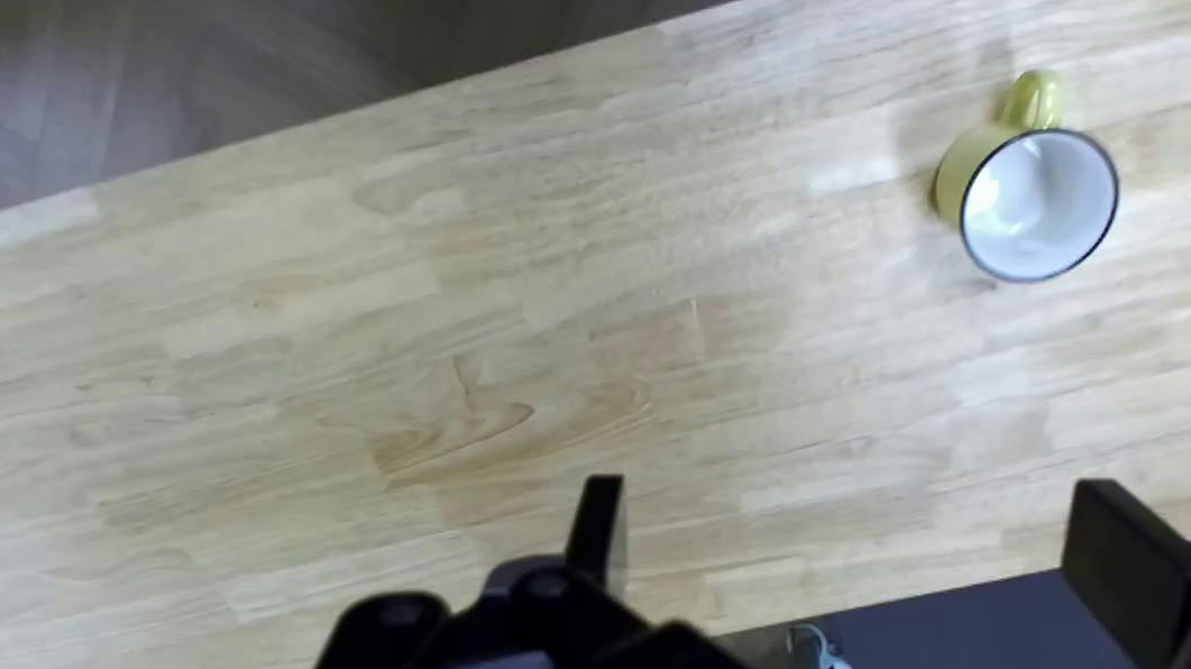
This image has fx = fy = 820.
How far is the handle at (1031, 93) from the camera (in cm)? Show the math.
Physical size ≈ 3.5 cm
Edge pixels: (1031, 71), (1031, 128)
Apparent size = 128 − 71 = 57 px
Depth = focal length × physical size / apparent size = 820 × 3.5 / 57 = 50.4 cm
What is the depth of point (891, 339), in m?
0.64
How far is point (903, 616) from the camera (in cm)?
109.7
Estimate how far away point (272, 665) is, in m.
0.79
